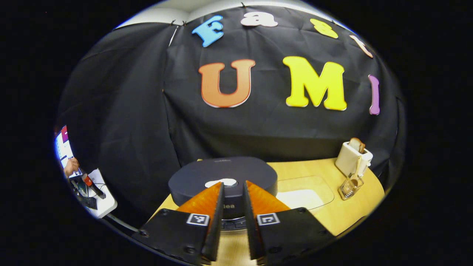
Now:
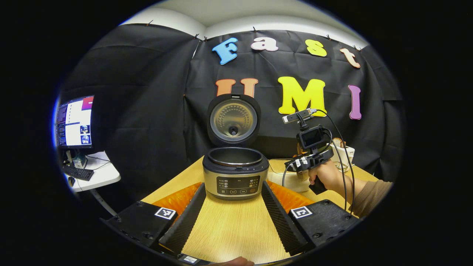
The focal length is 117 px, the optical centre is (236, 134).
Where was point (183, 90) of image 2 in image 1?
[161, 85]
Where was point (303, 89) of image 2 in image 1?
[318, 74]
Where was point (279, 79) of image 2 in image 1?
[284, 59]
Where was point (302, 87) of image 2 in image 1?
[316, 71]
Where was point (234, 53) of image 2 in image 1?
[219, 31]
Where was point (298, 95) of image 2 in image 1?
[311, 82]
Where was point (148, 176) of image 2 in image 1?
[144, 187]
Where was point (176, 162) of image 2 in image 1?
[170, 169]
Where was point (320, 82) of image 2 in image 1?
[338, 67]
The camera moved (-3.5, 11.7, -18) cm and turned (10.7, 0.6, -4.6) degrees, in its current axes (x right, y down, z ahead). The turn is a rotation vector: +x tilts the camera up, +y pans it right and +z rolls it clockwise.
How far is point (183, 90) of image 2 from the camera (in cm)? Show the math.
In image 1: (161, 85)
Lens distortion: too large to triangulate
Estimated depth ≈ 82.0 cm
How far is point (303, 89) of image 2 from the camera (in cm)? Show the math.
In image 1: (318, 74)
Lens distortion: too large to triangulate
Estimated depth ≈ 60.9 cm
